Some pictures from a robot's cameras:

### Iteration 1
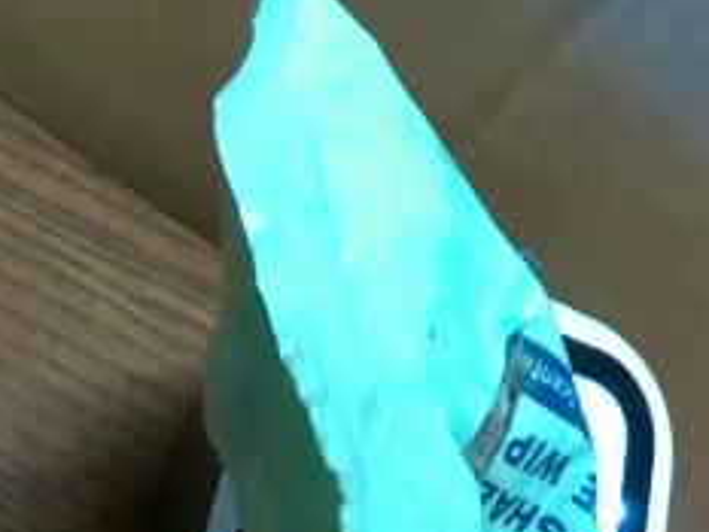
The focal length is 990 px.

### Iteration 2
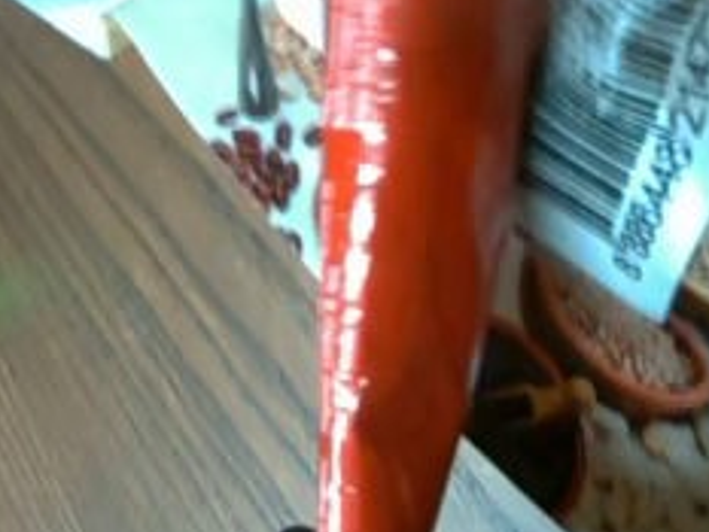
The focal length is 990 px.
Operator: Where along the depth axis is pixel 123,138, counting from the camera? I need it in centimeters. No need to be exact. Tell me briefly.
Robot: 18 cm or so.
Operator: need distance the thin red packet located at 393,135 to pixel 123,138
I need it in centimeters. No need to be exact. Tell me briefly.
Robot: Just about 13 cm.
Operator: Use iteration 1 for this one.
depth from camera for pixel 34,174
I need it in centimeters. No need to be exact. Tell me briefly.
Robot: 26 cm from the camera.
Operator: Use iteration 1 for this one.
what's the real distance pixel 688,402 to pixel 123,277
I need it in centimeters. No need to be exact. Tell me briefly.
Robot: roughly 15 cm
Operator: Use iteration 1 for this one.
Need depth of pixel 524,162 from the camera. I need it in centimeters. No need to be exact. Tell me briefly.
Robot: Roughly 23 cm from the viewpoint.
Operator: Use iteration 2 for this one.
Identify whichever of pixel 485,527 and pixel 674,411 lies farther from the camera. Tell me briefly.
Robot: That's pixel 485,527.
